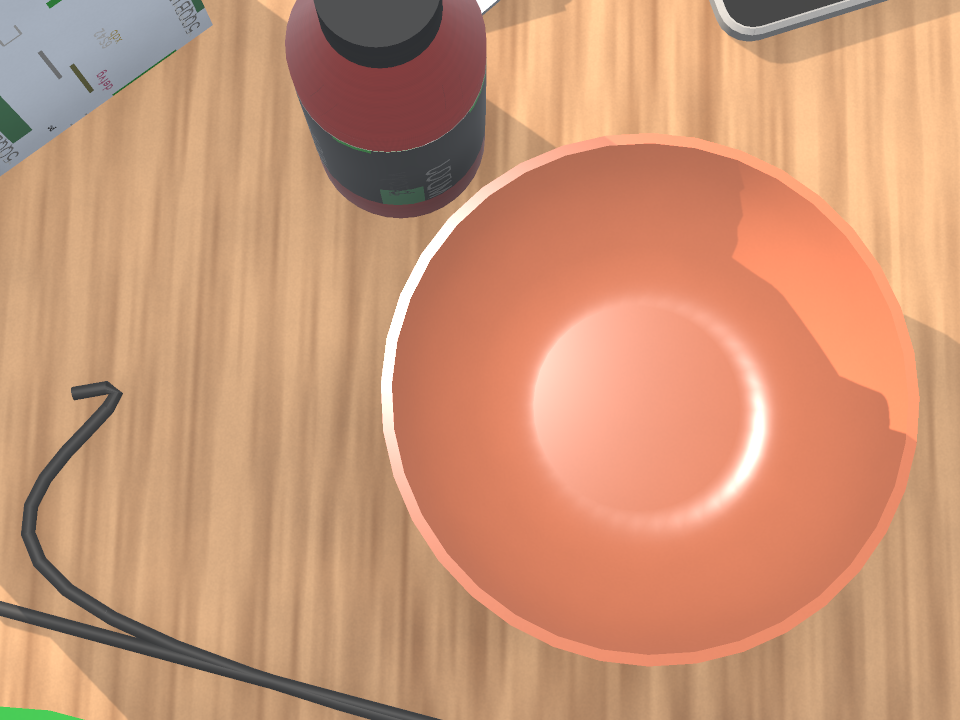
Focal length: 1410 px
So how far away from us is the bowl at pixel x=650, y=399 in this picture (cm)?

41.4

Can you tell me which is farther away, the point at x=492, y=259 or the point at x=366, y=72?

point at x=492, y=259

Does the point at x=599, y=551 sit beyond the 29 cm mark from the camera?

yes

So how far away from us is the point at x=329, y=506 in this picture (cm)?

41.3

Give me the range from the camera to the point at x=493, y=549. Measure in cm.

39.1

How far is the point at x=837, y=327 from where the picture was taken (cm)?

40.2

